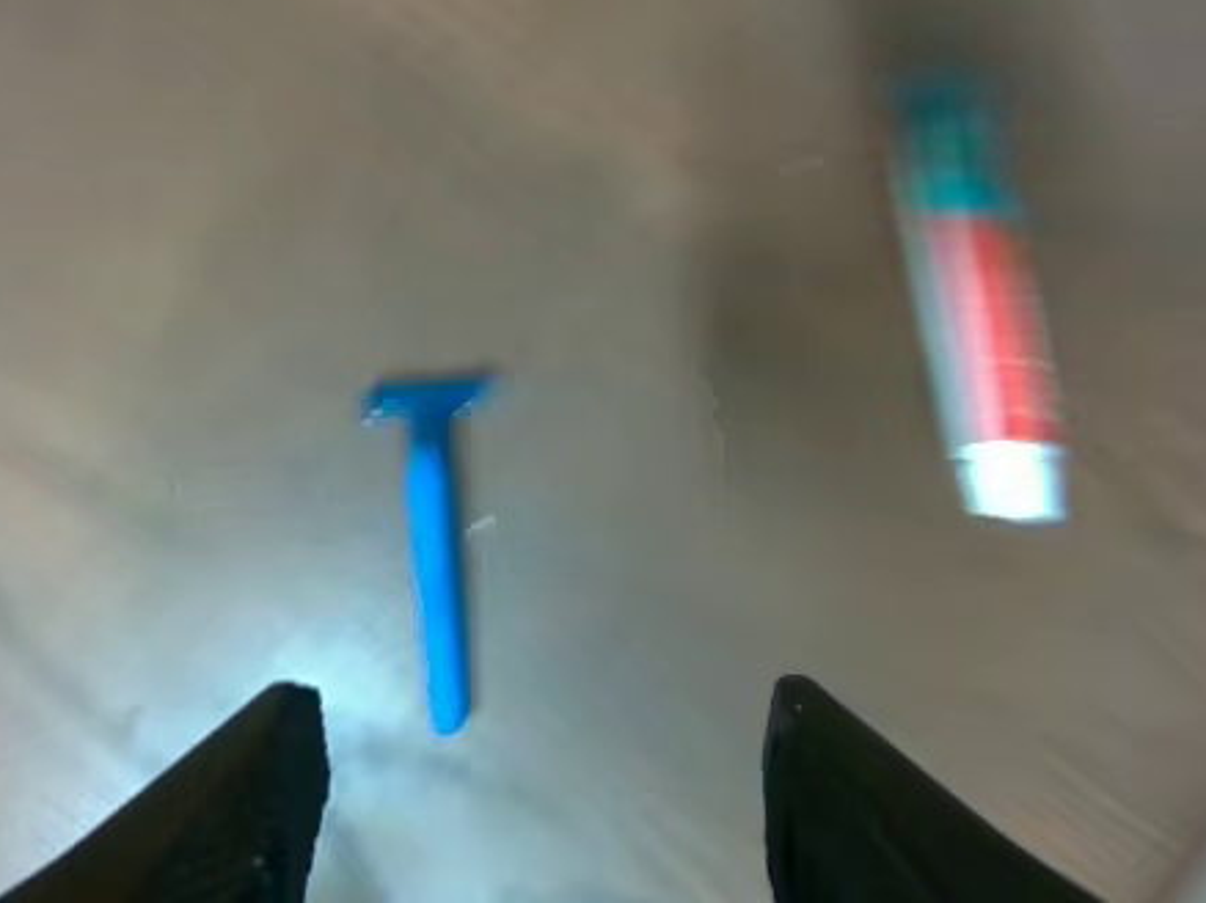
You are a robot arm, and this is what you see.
### Can you tell how far the toothpaste tube seen at (x=976, y=298) is from the camera? [inches] Digits only.
11.1

### Tell me how long the toothpaste tube seen at (x=976, y=298) is, end to end. [inches] Digits only.
5.9

### Before I do anything, I need to know how wide the toothpaste tube seen at (x=976, y=298) is. [inches] Digits only.
1.6

